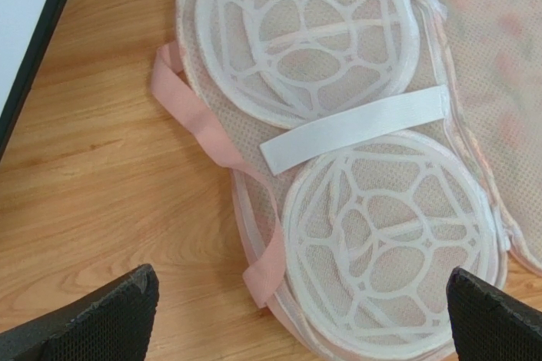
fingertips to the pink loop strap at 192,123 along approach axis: 165 millimetres
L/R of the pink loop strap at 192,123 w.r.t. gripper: Left
